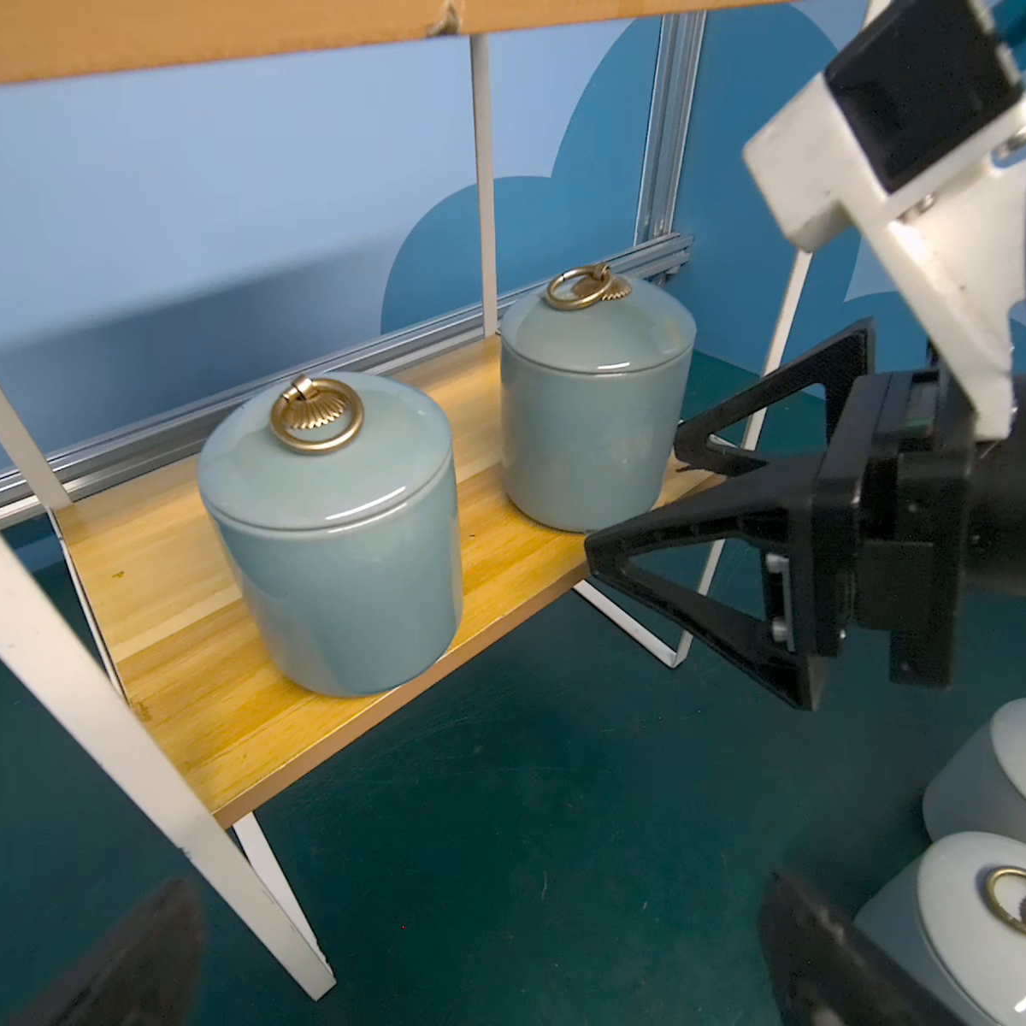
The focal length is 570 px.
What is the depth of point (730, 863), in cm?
30.5
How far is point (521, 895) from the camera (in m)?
0.298
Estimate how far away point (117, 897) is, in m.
0.303
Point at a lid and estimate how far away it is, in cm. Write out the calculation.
Pixel: (365, 429)
Opposite edges: (200, 461), (450, 441)
Apparent size = sqrt((450 - 200)**2 + (461 - 441)**2) = 251 px
Actual size ~ 7.0 cm
Depth = focal length * actual size / apparent size = 570 * 7.0 / 251 = 15.9 cm
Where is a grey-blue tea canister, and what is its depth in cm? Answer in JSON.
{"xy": [326, 472], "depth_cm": 14.7}
